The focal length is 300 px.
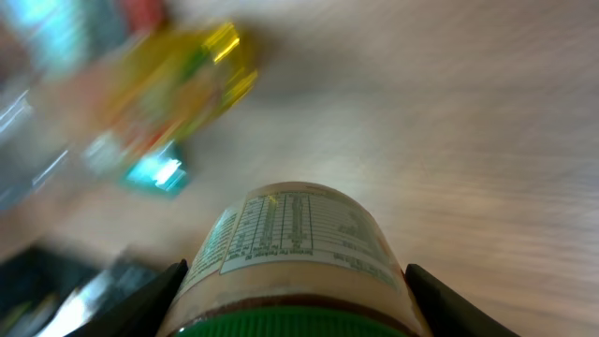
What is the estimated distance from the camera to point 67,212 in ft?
2.08

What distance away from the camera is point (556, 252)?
0.606 feet

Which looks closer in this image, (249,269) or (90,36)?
(249,269)

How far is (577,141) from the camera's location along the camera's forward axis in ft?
0.49

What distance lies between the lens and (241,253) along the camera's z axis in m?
0.07

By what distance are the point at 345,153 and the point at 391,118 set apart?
0.04 metres

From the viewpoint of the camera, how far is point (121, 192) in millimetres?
450

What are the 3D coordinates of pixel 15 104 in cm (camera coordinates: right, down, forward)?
(-40.0, -9.0, 42.8)

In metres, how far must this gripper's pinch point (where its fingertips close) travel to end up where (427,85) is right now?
0.13

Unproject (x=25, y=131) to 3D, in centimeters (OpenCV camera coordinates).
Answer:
(-40.0, -5.3, 44.4)

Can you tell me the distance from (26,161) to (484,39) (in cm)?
58.3

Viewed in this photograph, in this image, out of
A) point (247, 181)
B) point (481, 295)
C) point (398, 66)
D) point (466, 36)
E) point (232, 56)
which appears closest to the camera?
point (466, 36)

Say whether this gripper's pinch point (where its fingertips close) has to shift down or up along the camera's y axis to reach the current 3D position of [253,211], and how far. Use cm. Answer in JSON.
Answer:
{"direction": "up", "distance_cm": 2.2}

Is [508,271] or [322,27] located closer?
[322,27]

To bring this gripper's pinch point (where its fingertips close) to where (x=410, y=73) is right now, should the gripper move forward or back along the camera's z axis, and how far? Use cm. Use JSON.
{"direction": "forward", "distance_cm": 7.6}

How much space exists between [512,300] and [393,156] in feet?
0.46

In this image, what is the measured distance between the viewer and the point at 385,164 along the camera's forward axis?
0.687ft

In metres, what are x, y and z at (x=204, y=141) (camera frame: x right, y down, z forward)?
(-0.088, -0.025, 0.291)

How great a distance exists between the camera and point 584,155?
0.498ft

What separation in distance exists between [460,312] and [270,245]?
44 mm

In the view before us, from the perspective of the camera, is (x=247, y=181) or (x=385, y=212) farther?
(x=247, y=181)

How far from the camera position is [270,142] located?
0.825 ft

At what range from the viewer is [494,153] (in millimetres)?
172

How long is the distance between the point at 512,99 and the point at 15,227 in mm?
1015

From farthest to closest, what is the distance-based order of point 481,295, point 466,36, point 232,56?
point 481,295, point 232,56, point 466,36

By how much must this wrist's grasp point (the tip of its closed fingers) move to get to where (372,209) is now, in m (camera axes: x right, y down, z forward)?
(0.059, -0.003, 0.142)
